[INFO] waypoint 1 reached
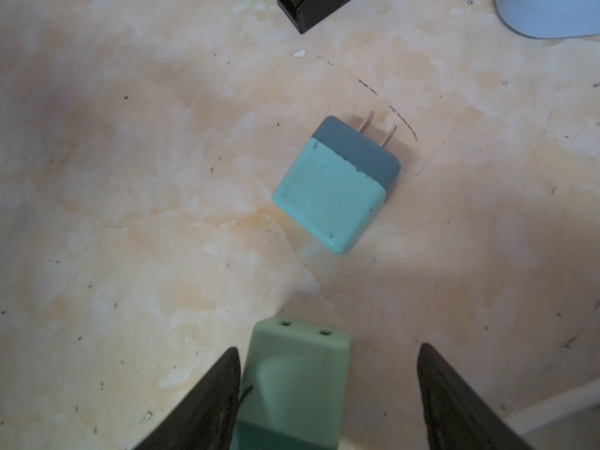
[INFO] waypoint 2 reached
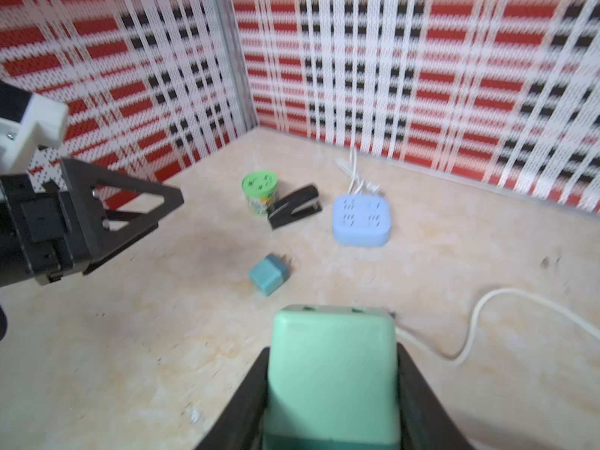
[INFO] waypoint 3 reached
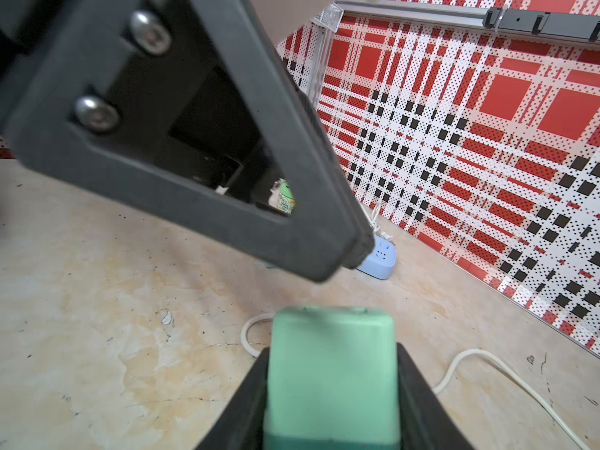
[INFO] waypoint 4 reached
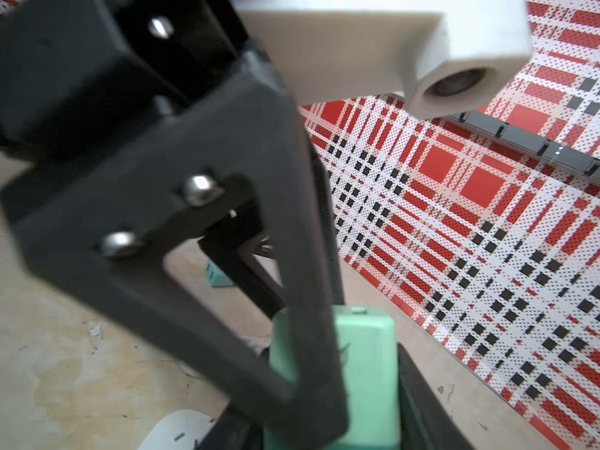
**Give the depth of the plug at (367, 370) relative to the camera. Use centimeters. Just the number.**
7.4

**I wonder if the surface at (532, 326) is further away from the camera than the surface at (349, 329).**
yes

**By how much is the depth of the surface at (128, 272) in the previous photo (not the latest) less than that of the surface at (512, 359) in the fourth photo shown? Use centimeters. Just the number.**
19.7

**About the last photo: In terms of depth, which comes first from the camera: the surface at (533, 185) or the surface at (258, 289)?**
surface at (258, 289)

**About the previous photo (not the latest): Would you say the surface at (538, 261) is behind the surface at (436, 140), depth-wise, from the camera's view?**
no

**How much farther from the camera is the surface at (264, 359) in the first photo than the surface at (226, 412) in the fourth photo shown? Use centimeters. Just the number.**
3.3

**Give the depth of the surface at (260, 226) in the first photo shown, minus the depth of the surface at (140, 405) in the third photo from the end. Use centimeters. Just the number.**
-16.0

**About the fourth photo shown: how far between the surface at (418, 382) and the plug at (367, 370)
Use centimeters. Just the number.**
1.5

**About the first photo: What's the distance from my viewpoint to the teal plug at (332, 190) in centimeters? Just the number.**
10.5

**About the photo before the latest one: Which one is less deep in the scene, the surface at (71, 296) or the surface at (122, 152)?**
surface at (122, 152)

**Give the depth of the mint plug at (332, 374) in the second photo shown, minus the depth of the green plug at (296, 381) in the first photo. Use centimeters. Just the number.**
-2.1

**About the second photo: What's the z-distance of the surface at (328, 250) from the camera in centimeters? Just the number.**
41.6

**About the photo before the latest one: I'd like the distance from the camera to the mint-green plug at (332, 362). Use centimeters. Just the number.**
7.5

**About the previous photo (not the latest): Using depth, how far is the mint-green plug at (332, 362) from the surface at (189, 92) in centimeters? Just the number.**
8.1

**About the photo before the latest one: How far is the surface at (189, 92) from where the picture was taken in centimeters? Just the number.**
7.0

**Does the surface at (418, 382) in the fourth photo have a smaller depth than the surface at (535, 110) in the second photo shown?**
yes

